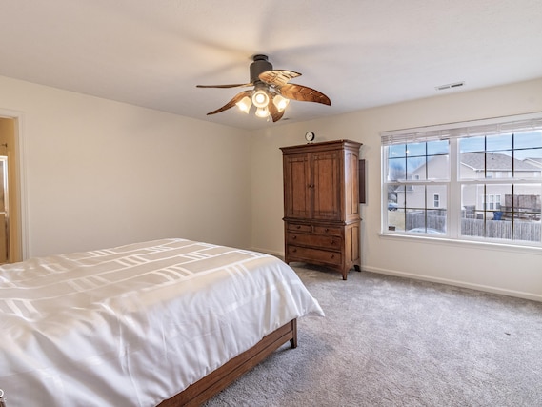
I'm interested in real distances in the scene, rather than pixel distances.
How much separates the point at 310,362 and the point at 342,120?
3.52m

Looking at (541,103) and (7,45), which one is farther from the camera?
(541,103)

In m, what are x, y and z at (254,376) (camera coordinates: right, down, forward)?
(-0.11, 1.17, 1.93)

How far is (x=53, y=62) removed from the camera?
2653mm

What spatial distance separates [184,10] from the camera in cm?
188

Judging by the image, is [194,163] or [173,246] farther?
[194,163]

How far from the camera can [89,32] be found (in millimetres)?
2167

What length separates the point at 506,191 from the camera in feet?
10.8

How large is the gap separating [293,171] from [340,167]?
787mm

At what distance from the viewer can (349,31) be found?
2.10 metres

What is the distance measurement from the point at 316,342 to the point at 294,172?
2.63 m

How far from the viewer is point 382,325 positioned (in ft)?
8.48

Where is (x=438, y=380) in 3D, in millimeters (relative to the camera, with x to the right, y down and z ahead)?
(1098, 1157, 1821)

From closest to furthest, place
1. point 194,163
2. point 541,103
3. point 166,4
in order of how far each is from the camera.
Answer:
point 166,4 < point 541,103 < point 194,163

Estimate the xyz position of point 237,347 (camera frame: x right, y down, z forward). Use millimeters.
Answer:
(-195, 857, 1709)

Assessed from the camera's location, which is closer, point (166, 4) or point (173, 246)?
point (166, 4)

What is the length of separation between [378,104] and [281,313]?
323 centimetres

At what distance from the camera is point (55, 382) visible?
3.54ft

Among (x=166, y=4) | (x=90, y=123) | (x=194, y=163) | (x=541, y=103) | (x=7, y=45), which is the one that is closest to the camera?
(x=166, y=4)

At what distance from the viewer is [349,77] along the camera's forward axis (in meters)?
2.99

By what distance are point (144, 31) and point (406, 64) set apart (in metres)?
2.27

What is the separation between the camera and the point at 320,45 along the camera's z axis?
231cm

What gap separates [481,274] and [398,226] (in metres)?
1.15
